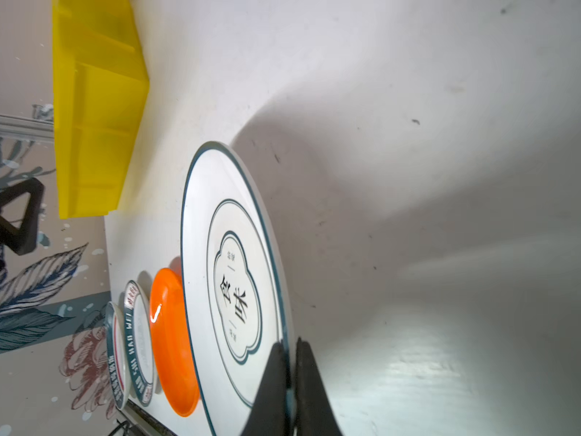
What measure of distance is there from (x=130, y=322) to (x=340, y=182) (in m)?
0.501

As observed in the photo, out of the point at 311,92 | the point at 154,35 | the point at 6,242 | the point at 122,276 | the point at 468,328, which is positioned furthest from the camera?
the point at 122,276

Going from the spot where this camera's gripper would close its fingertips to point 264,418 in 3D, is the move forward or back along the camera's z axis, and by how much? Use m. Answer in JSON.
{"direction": "back", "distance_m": 0.034}

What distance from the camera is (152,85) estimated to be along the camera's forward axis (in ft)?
1.164

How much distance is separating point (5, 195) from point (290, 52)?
32.7 centimetres

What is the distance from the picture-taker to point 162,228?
0.346m

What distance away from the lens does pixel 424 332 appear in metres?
0.104

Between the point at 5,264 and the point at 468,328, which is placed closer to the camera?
the point at 468,328

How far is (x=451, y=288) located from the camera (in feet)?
0.316

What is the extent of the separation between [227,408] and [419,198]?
0.572 feet

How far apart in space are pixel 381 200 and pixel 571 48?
0.231 feet

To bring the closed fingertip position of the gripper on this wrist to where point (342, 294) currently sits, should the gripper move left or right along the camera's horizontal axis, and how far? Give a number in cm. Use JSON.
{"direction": "right", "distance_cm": 2.9}

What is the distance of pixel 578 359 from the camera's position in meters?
0.074

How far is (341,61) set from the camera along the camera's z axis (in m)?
0.125

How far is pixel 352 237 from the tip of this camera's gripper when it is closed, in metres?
0.060

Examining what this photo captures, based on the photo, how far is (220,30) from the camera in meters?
0.212

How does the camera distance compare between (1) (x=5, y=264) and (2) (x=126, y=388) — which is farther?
(1) (x=5, y=264)

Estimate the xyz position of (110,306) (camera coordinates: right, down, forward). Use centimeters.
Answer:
(-40.2, 18.6, 55.1)

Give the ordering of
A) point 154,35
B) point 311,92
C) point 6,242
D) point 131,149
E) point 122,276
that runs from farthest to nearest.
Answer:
point 122,276
point 131,149
point 154,35
point 6,242
point 311,92

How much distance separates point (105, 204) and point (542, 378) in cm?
66.8

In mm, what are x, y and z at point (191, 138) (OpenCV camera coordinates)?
(-105, -80, 261)

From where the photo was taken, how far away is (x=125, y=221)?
1.674 feet

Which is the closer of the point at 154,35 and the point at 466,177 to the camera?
the point at 466,177

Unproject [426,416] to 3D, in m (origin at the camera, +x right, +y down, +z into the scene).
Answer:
(0.058, 0.080, 0.105)

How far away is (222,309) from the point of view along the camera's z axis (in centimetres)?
18.1

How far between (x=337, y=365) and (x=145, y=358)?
416mm

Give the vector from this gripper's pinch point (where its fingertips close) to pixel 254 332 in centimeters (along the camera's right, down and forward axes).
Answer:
(-2.0, 1.1, 4.3)
